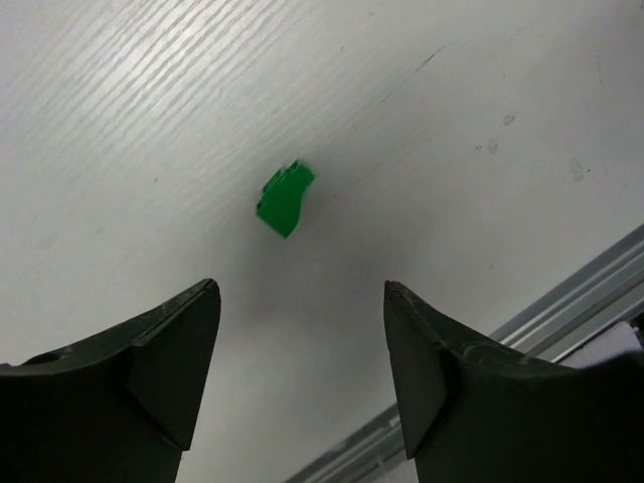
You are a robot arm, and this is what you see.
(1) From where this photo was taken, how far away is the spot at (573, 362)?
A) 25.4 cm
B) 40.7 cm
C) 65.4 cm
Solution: A
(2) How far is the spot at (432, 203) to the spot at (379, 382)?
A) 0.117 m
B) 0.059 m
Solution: A
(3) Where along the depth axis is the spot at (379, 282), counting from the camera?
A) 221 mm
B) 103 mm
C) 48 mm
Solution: A
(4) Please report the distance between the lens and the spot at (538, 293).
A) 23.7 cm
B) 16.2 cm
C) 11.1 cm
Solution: A
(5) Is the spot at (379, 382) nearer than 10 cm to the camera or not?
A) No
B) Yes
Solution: A
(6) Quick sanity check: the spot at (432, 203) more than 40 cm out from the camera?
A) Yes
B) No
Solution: B
